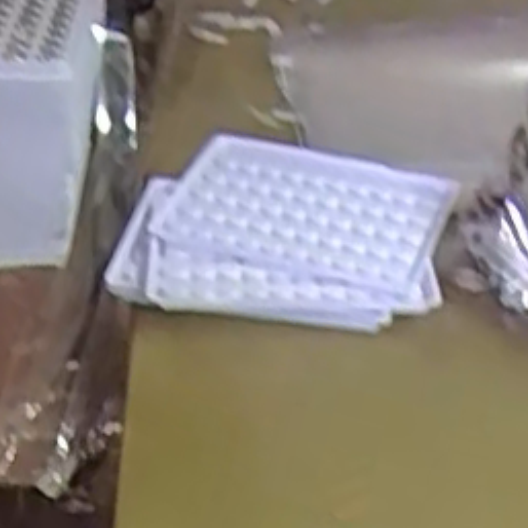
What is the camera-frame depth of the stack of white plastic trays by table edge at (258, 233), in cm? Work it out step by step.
Edges: (111, 257), (440, 304)
Physical size across the line of sight ≈ 15.9 cm
Apparent size = √((440 − 111)² + (304 − 257)²) = 332 px
Focal length ≈ 1160 px
Distance from the camera = focal length × physical size / apparent size = 1160 × 15.9 / 332 = 55.6 cm
